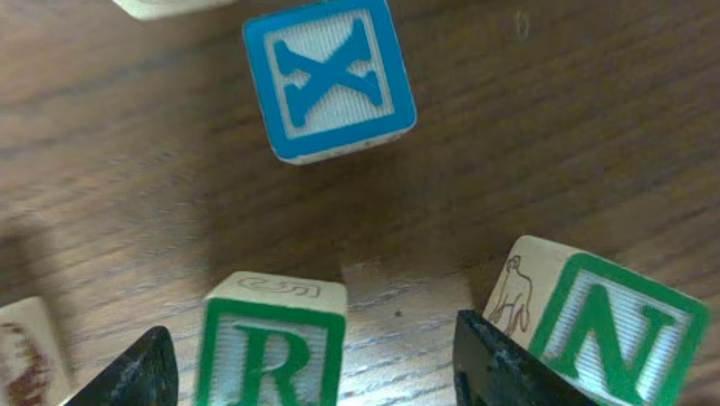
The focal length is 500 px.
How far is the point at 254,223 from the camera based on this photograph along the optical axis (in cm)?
13.3

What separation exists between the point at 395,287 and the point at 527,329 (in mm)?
36

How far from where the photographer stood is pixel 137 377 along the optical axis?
72 mm

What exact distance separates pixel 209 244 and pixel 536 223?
3.40 inches

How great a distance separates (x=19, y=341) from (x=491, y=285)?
4.77 inches

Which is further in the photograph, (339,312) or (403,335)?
(403,335)

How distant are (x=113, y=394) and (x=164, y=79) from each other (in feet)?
0.293

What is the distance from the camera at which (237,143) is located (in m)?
0.132

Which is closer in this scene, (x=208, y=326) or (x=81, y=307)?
(x=208, y=326)

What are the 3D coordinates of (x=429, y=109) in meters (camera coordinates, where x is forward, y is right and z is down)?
(0.135, 0.018, -0.025)

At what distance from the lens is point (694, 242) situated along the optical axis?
5.47 inches

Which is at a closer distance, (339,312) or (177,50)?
(339,312)

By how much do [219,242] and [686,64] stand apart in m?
0.131

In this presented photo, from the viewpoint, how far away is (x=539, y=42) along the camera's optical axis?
0.136 m

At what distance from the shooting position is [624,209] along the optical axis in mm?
138

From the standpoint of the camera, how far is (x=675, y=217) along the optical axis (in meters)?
0.139

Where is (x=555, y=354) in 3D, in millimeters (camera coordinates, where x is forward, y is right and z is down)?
(106, 38, 30)

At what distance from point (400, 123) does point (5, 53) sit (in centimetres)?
11.2

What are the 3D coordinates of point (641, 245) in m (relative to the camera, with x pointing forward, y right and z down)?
(0.138, 0.072, 0.011)

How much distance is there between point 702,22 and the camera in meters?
0.138

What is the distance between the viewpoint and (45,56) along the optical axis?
12.8 cm
